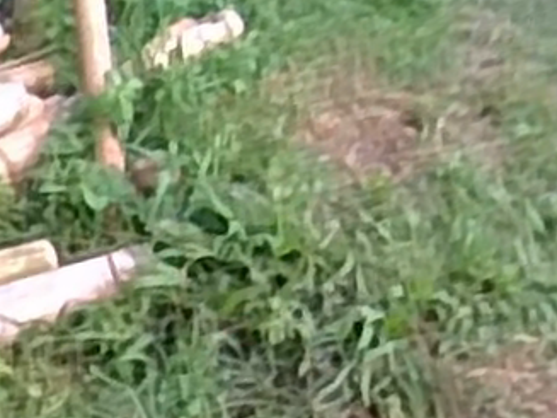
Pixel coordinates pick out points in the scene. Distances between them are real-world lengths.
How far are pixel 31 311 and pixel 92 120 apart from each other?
33.1 centimetres

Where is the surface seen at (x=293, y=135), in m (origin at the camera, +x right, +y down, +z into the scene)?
(0.020, -0.099, 1.676)

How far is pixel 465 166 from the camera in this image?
64.94 inches

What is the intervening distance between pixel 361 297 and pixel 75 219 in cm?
36.9

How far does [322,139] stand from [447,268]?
0.364 metres

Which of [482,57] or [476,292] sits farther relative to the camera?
[482,57]

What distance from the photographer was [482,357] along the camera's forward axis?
1.312 m

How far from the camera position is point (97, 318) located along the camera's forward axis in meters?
1.323

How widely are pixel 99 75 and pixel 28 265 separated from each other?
29.2cm

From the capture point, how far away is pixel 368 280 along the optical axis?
53.29 inches

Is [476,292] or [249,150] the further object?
[249,150]

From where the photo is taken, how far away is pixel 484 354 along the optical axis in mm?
1315

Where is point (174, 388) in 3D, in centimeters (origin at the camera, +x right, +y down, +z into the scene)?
(-10.2, 17.6, 121.1)

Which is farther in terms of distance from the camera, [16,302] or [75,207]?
[75,207]

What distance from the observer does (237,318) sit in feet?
4.275

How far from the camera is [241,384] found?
124.1cm

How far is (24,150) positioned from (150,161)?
162 millimetres

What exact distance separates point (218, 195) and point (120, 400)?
0.336 m

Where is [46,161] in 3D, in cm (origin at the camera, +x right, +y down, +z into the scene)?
(-28.3, -5.8, 148.6)

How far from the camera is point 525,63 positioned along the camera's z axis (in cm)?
202.6

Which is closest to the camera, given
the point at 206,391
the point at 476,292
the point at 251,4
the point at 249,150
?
the point at 206,391

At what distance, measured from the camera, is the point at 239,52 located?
5.819ft

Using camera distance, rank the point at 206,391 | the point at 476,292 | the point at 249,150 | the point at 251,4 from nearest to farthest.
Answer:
the point at 206,391 → the point at 476,292 → the point at 249,150 → the point at 251,4
